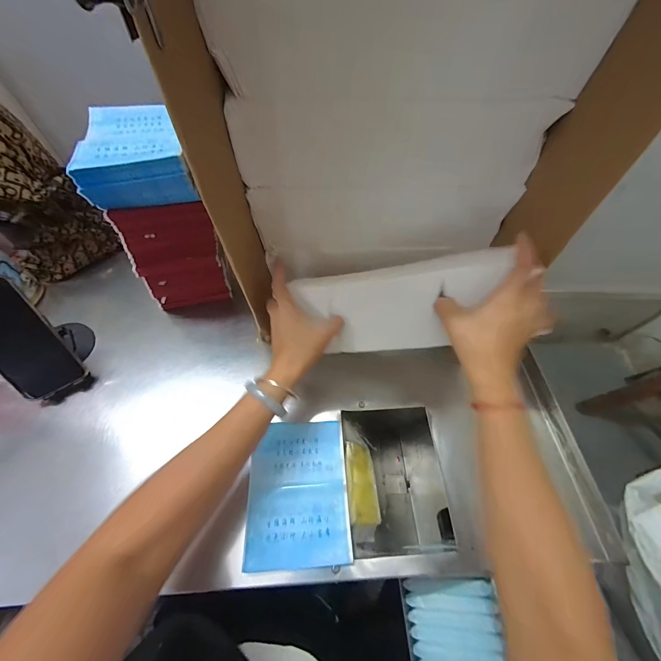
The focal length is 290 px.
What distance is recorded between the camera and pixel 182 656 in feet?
1.152

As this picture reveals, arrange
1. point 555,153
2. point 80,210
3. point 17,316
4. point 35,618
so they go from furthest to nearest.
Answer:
point 80,210 → point 17,316 → point 555,153 → point 35,618

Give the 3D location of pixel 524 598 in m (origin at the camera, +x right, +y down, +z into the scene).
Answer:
(0.151, 0.209, 0.230)

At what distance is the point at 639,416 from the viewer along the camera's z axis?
1019mm

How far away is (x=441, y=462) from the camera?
0.401 m

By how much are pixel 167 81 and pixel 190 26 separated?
7.5cm

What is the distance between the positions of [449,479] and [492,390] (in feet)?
0.564

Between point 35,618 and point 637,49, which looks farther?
point 637,49

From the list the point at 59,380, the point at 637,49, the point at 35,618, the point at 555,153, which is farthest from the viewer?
the point at 59,380

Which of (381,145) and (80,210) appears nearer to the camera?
(381,145)

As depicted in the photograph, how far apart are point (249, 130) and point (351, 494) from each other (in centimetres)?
45.9

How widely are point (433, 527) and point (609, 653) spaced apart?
1.012 feet

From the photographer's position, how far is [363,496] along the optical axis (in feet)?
1.328

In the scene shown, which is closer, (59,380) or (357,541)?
(357,541)

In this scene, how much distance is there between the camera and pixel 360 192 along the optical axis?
394mm

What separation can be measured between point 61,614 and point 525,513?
0.352 meters

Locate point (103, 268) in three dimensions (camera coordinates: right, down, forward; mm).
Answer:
(-455, -124, 591)

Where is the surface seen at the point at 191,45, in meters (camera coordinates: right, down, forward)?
(-0.112, -0.230, 0.238)

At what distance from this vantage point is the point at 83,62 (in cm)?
66.5

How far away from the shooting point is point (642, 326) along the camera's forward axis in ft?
4.041

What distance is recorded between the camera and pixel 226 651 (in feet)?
1.248

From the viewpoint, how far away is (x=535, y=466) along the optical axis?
0.263 meters

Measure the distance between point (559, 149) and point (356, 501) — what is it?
48.8 centimetres
